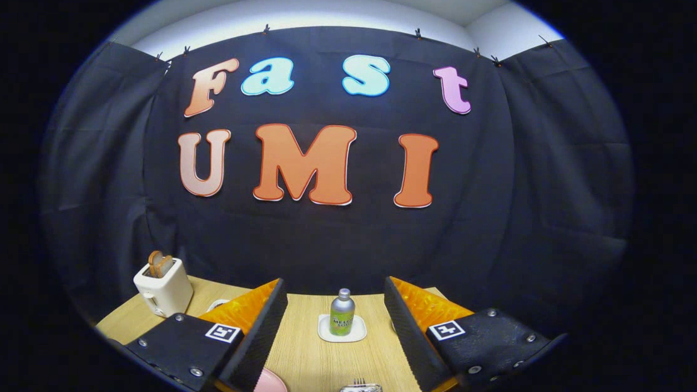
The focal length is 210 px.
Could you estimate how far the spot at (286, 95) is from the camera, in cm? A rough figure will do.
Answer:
I'd estimate 70 cm.
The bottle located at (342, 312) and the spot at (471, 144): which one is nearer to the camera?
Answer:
The bottle located at (342, 312) sits closer.
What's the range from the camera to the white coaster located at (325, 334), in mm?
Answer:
I'd say 464 mm.
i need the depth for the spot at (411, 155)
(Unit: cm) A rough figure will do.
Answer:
76 cm or so.
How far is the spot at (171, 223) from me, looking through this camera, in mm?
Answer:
It's about 737 mm away.
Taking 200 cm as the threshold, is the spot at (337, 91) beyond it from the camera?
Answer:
Nope
